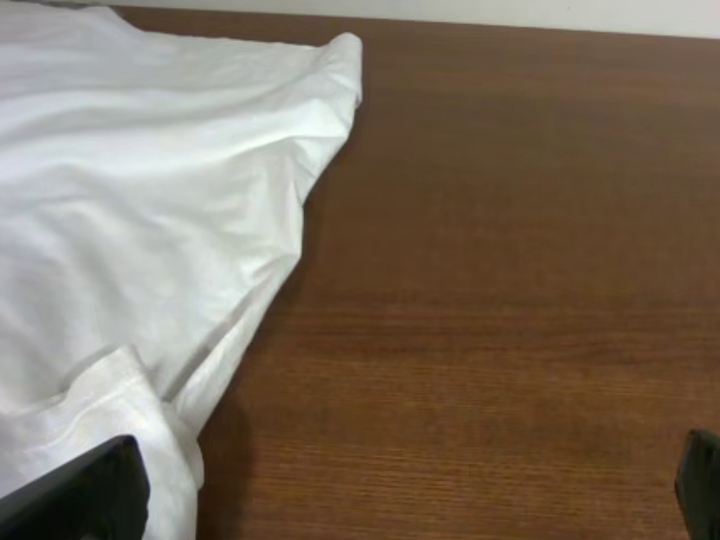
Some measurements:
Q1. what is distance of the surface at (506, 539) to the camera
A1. about 208 millimetres

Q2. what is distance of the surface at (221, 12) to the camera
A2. about 549 millimetres

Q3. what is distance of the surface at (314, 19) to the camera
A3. about 537 millimetres

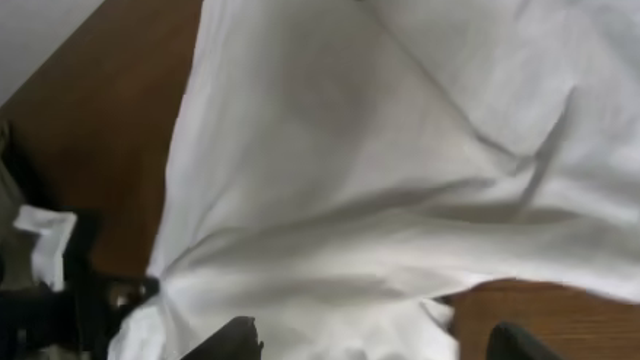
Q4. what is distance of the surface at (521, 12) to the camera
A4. about 265 millimetres

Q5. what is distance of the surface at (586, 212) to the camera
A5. about 236 millimetres

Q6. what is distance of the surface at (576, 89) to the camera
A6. about 243 millimetres

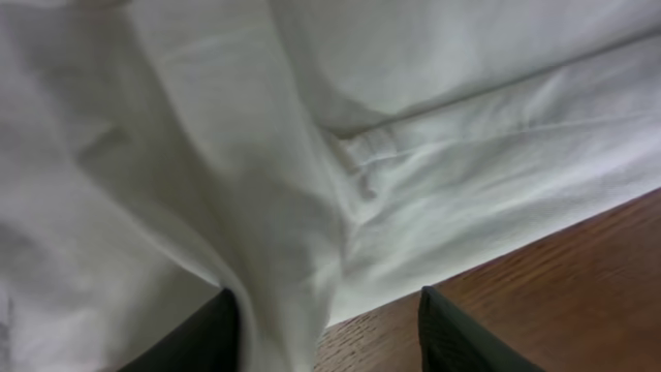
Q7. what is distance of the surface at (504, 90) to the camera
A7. about 97 millimetres

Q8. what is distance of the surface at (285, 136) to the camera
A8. about 113 millimetres

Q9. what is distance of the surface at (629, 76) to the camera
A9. about 90 millimetres

